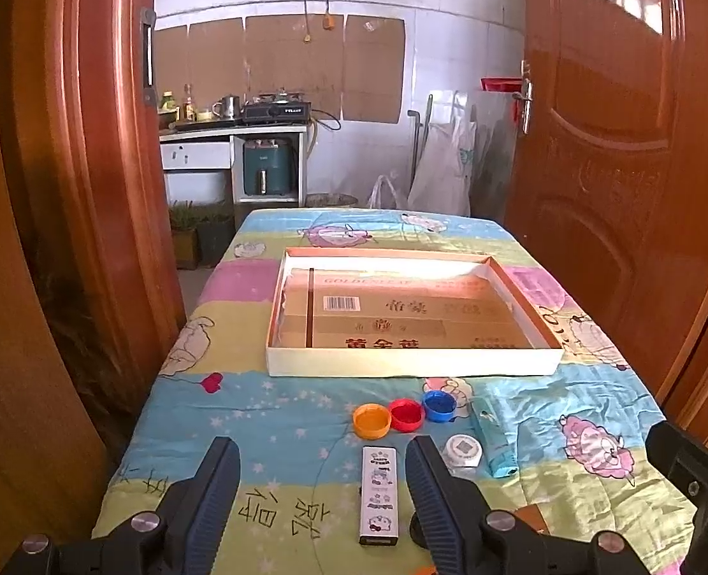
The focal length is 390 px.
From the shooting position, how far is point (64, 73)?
0.615 feet

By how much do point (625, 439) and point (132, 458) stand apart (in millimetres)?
444

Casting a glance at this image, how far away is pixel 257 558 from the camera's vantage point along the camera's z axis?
193mm

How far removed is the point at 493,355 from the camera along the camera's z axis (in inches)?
14.00

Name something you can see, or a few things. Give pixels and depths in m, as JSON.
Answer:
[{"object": "desk", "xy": [265, 568], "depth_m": 0.188}, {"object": "white printed box", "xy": [378, 496], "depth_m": 0.236}, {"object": "tray", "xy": [411, 369], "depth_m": 0.358}]

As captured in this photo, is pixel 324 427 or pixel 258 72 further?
pixel 258 72

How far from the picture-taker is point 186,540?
0.06 m

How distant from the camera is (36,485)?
16.2 centimetres

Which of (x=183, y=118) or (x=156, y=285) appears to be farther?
(x=183, y=118)

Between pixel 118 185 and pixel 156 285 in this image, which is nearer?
pixel 118 185

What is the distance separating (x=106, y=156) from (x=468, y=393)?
1.235 feet

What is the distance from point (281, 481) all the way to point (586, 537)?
9.24 inches

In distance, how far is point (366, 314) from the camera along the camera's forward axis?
441 millimetres

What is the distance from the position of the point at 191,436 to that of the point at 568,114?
3.576 feet

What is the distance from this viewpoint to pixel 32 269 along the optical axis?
0.24 meters

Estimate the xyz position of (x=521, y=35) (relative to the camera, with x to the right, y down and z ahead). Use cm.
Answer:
(104.8, -159.5, 189.9)

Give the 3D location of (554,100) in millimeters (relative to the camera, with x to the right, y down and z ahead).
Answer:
(567, -546, 917)

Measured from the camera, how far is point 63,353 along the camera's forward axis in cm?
22.5
